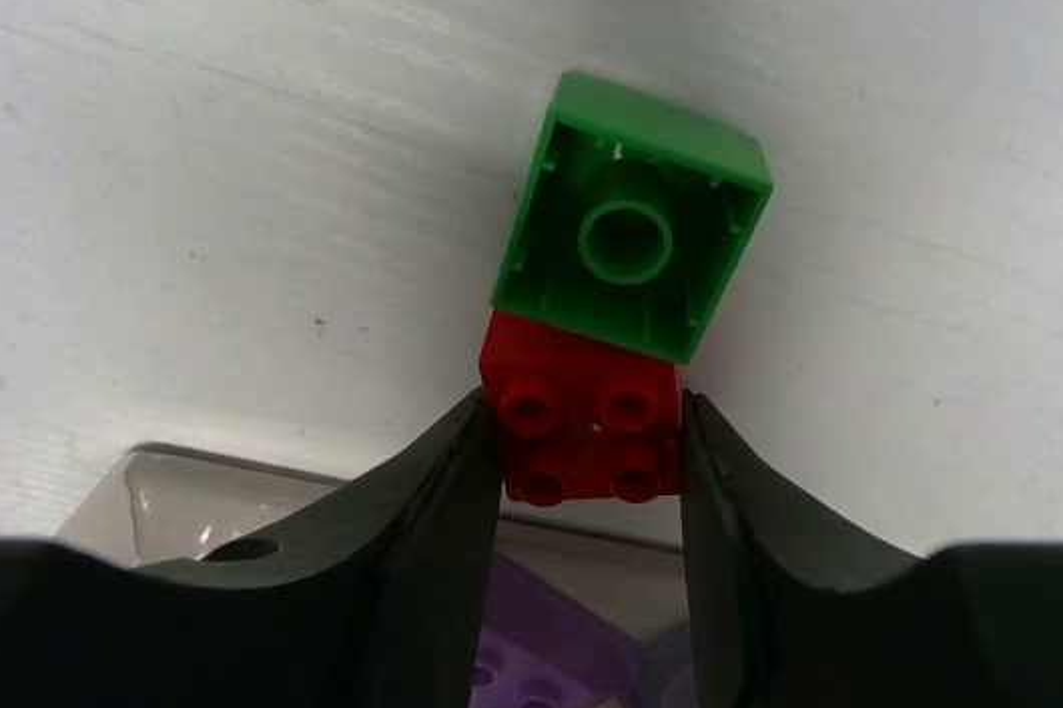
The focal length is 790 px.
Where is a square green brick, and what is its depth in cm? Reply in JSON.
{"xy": [646, 195], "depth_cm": 10.7}
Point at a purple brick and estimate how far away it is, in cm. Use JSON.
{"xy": [552, 660], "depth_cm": 16.7}
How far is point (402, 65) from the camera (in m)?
0.120
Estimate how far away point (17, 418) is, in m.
0.159
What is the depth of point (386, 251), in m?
0.137
